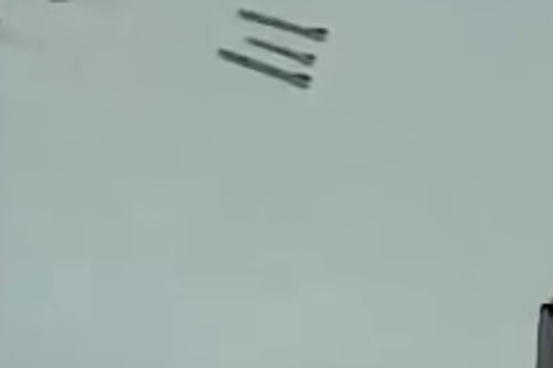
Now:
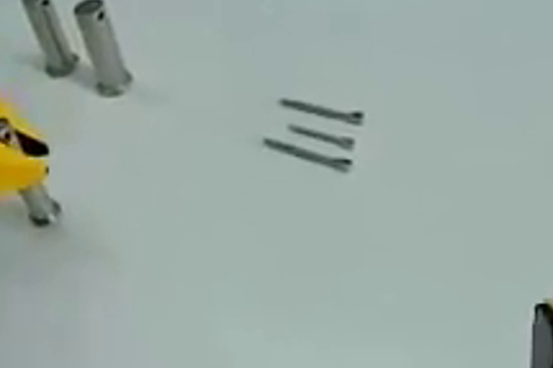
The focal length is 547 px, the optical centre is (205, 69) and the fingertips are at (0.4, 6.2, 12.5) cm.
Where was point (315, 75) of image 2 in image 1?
out of view
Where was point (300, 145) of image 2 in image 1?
[257, 58]
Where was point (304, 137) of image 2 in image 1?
[262, 50]
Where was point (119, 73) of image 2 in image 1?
out of view
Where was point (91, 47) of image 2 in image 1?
out of view
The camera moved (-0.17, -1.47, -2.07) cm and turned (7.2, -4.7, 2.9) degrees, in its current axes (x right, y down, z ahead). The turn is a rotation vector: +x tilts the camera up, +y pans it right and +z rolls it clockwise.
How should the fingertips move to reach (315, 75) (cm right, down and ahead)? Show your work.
Same point in image 1: out of view, so can't triangulate
Depth ≈ 35.2 cm
Right of the camera = (x − centre x) × depth / focal length = (315 − 205) × 35.2 / 547 = 7.1 cm
Down from the camera = (y − centre y) × depth / focal length = (75 − 69) × 35.2 / 547 = 0.4 cm
Offset = (right, down, depth) − fingertips = (7.1, 0.4, 35.2) − (0.4, 6.2, 12.5) = (6.7, -5.8, 22.7) cm
Is that point where the fingertips would close? no
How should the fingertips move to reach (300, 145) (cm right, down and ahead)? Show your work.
Same point in image 1: (257, 58)
Lens distortion: small
With the camera's turn undone = (257, 58) rotated by (-7.2, 4.7, -2.9) degrees = (304, 123)
Shift in y = 123 − 145 = -22 px
Pixels from centre = 123 − 69 = 54 px
Depth = (focal length × move down − pixels from centre × move ahead) / shift = (547 × (-1.47) − 54 × (-2.07)) / (-22) = (-804.09 − (-111.78)) / (-22) = -692.31 / (-22) = 31.5 cm
Right of the camera ≈ 5.6 cm
Down from the camera ≈ 4.5 cm
Offset = (right, down, depth) − fingertips = (5.6, 4.5, 31.5) − (0.4, 6.2, 12.5) = (5.2, -1.7, 19.0) cm
Is that point where the fingertips would close? no
